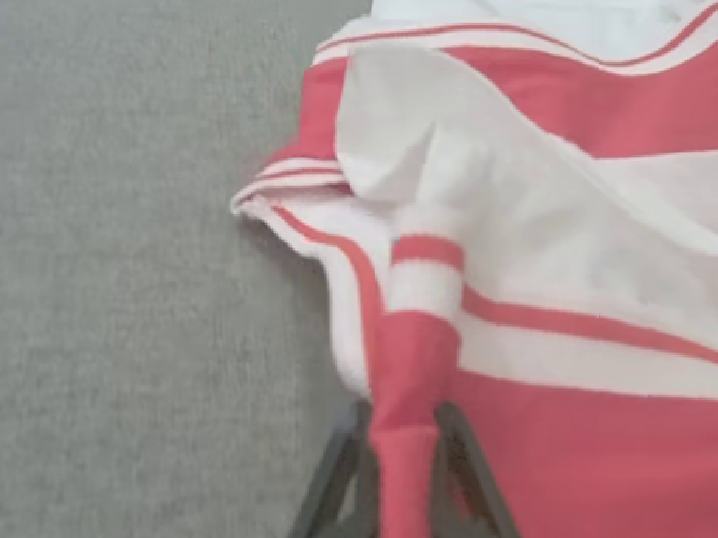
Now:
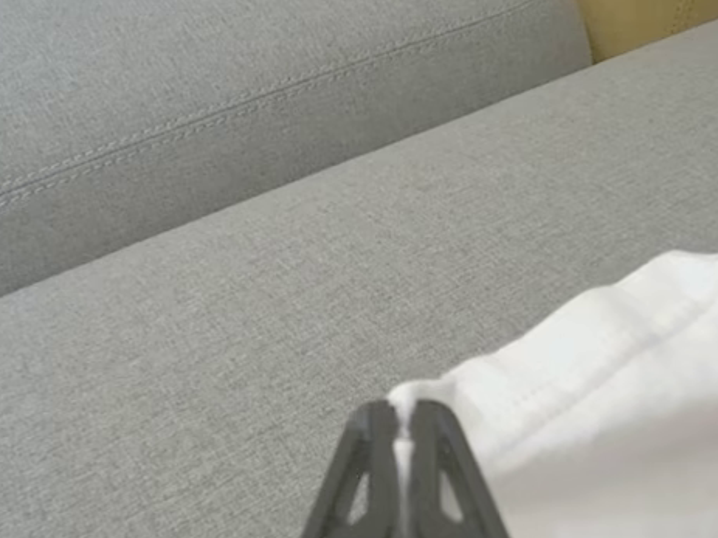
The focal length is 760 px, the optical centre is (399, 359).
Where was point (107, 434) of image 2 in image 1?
[284, 15]
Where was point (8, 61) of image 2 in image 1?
out of view
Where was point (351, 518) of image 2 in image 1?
on the gripper
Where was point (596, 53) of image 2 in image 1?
out of view
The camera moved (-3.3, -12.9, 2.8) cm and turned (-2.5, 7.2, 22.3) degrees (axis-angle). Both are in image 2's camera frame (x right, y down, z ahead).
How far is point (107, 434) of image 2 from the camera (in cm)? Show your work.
Same point in image 1: (284, 15)
Lens distortion: small
With the camera's turn undone = (284, 15) rotated by (2.5, -7.2, -22.3) degrees = (45, 54)
Parallax in y = 54 - 434 = -380 px
Pixels from centre = 54 - 359 = -305 px
Depth = (focal length * move down - pixels from centre * move ahead) / parallax = (760 * (-12.9) - (-305) * 2.8) / (-380) = (-9804 - (-854)) / (-380) = -8950 / (-380) = 23.6 cm
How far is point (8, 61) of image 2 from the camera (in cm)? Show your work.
Same point in image 1: out of view, so can't triangulate
Estimated depth ~ 41.9 cm
